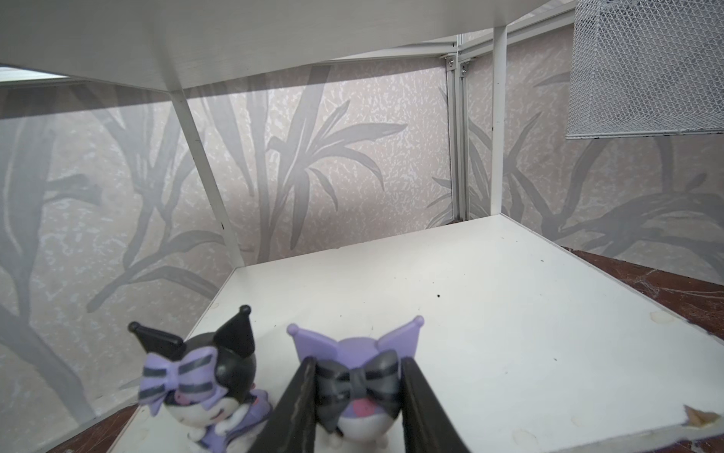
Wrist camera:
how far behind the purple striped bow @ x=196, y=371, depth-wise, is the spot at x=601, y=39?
Around 31.1 cm
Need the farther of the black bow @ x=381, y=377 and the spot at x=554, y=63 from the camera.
The spot at x=554, y=63
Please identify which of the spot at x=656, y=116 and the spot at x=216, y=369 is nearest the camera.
The spot at x=216, y=369
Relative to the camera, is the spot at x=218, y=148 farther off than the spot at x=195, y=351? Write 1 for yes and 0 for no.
1
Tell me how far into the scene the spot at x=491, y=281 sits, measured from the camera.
Around 18.3 cm
